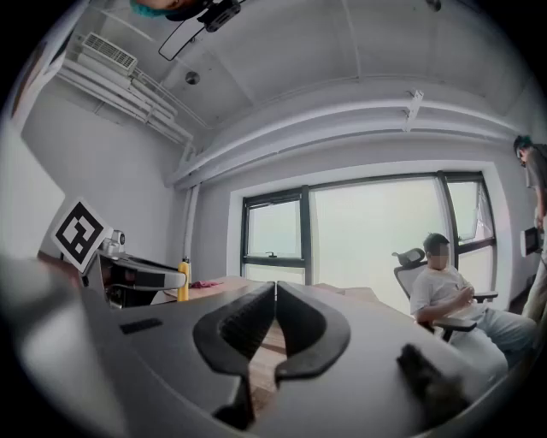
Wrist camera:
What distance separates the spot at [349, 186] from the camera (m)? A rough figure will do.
1.36 m

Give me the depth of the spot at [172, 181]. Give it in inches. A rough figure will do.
65 in

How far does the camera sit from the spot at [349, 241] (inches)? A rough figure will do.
50 in

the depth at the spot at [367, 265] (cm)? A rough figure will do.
115 cm

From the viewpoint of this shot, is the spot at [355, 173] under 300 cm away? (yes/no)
Yes

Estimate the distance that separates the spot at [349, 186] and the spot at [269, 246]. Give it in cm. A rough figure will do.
125 cm

